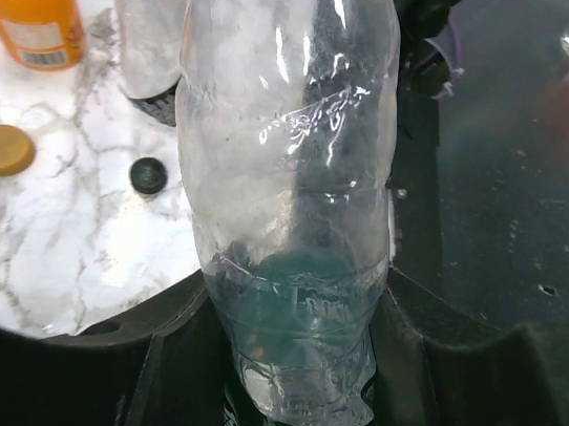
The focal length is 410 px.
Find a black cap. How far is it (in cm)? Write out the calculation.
Location: (146, 172)
Edge pixels: (140, 158), (157, 192)
Apparent size = sqrt((157 - 140)**2 + (192 - 158)**2) = 38 px
Real size ~ 3.1 cm
Depth = focal length * real size / apparent size = 410 * 3.1 / 38 = 33.4 cm
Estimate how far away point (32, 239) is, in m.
0.305
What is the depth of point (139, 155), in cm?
35.5
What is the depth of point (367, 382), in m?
0.091
